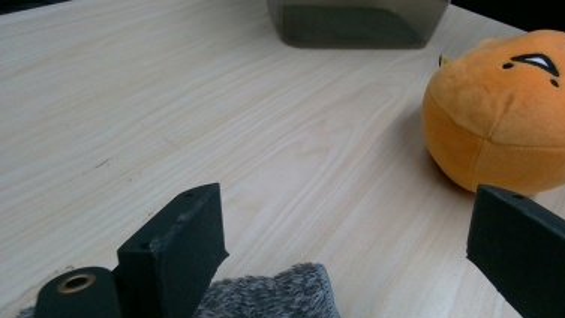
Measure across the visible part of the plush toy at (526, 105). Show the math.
Physical span ≈ 9.9 cm
Endpoints: (514, 37), (542, 189)
Span in pixels = √((542 − 514)² + (189 − 37)²) = 155 px
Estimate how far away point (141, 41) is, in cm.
33.9
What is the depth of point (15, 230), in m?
0.185
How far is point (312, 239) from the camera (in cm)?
20.8
